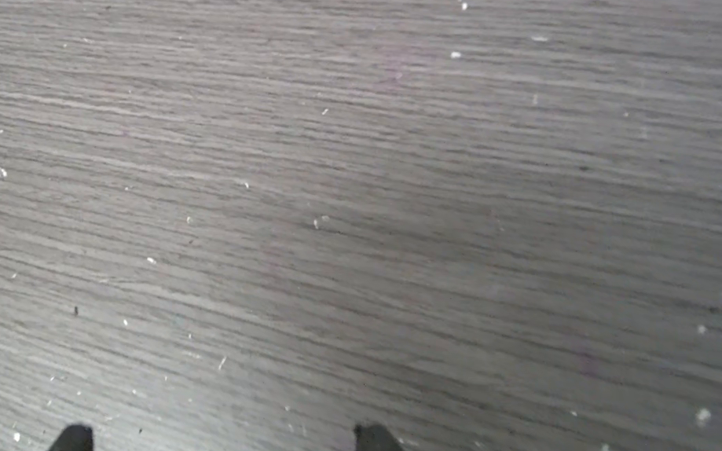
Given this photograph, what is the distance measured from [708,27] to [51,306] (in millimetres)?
201

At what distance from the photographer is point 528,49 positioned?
6.21 inches

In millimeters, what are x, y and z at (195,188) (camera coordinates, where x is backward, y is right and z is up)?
(-160, -53, 11)

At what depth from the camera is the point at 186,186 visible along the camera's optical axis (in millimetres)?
161

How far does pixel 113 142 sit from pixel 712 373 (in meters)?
0.17

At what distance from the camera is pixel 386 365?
15.2 centimetres

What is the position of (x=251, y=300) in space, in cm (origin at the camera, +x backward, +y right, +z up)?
(-15.6, -3.3, -2.1)

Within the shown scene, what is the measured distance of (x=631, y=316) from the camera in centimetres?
15.0

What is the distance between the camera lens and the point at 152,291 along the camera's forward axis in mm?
158

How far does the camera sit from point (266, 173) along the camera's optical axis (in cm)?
15.9

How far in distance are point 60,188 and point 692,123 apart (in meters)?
0.18

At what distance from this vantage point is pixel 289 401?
15.3 cm

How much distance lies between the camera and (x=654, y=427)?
0.15 m

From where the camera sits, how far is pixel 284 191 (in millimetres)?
158

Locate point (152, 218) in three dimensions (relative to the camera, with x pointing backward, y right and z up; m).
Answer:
(-0.160, -0.067, 0.002)

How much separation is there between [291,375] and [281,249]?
0.106ft

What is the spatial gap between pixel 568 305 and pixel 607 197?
0.090 ft
